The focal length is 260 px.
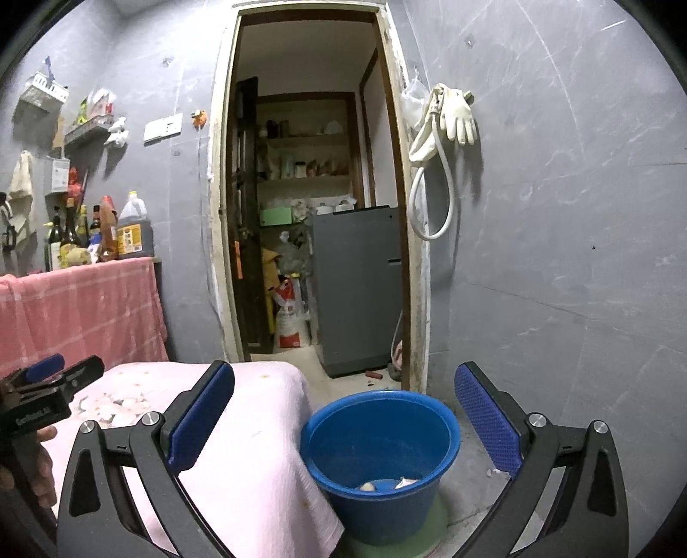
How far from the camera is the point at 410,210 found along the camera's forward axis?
0.779m

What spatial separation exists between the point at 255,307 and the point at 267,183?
1025 millimetres

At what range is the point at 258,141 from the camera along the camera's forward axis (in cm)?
187.7

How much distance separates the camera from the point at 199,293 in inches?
32.57

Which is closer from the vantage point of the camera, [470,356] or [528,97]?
[528,97]

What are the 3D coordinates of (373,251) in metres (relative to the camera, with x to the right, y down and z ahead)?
(0.162, -0.171, 1.285)

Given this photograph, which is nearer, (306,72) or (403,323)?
(403,323)

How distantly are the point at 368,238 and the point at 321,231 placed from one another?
0.232 meters

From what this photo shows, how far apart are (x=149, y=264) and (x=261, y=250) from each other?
1067 mm

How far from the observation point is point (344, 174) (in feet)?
6.769

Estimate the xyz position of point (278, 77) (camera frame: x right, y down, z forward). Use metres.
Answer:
(-0.496, -1.659, 1.574)

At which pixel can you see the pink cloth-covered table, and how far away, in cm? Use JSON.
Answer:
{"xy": [253, 451], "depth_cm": 24.7}

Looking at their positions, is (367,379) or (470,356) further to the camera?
(367,379)

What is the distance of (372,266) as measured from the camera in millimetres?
1293

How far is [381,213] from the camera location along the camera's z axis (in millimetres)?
1268

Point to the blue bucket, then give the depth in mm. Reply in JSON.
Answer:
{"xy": [380, 455], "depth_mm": 515}

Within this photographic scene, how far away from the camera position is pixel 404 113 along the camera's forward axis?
0.800 m

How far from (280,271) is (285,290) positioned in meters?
0.165

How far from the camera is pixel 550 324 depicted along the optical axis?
470 mm
